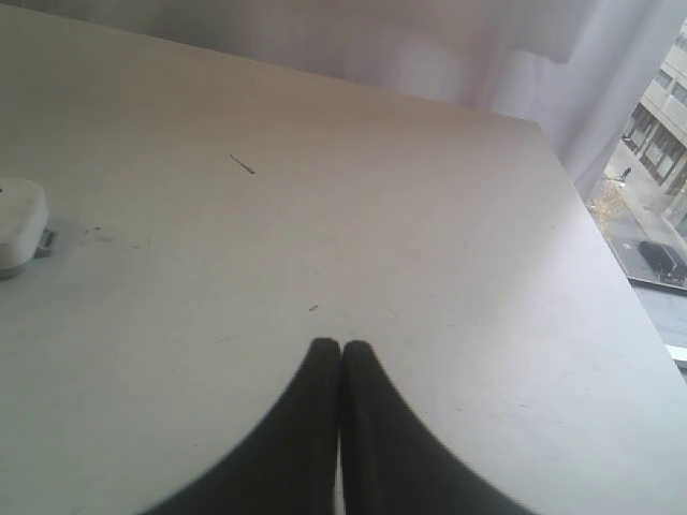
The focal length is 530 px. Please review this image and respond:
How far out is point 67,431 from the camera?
0.828 feet

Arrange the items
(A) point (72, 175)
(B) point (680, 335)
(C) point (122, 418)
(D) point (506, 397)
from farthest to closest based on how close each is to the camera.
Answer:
1. (B) point (680, 335)
2. (A) point (72, 175)
3. (D) point (506, 397)
4. (C) point (122, 418)

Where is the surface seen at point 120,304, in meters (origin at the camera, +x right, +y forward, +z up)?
(-0.133, 0.321, -0.043)

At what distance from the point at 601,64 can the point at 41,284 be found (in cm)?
65.1

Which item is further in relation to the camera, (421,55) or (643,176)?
(643,176)

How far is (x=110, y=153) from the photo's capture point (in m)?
0.452

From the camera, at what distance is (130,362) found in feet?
0.948

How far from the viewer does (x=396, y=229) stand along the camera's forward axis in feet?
1.433

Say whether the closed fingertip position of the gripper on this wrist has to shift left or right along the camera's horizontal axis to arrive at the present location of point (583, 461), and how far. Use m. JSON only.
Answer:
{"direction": "right", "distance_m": 0.130}

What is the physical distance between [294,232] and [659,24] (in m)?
0.520

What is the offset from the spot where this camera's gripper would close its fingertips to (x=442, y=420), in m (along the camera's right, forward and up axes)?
(0.056, 0.173, -0.072)

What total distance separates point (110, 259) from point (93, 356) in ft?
0.267

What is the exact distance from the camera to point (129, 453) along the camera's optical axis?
24.9 cm

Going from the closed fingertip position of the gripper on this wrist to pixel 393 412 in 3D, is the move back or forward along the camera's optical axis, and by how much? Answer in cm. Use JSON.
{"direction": "back", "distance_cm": 3.4}

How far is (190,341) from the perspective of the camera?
307mm

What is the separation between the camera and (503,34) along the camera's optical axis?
652mm

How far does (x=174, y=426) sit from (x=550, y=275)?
300 millimetres

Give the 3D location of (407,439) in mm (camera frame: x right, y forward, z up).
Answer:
(10, 78, -30)

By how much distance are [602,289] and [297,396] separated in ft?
1.287

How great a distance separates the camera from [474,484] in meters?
0.065

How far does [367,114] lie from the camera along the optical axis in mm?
617

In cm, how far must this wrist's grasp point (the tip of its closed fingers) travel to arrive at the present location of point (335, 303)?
23.4

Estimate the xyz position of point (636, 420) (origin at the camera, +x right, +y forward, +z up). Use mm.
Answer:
(175, 318, -112)

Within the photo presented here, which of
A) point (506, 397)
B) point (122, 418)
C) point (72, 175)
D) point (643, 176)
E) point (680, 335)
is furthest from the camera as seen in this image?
point (643, 176)

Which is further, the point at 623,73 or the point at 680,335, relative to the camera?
the point at 680,335

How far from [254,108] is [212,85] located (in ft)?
0.232

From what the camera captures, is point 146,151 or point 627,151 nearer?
point 146,151
